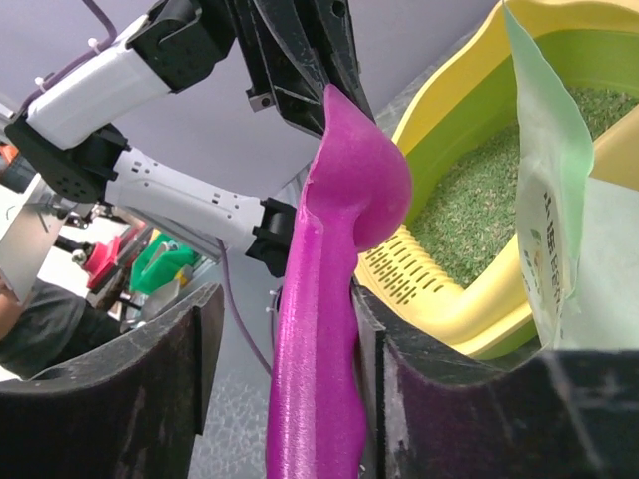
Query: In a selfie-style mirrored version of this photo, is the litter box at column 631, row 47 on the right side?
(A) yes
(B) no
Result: (B)
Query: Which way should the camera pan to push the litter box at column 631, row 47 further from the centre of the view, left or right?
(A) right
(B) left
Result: (B)
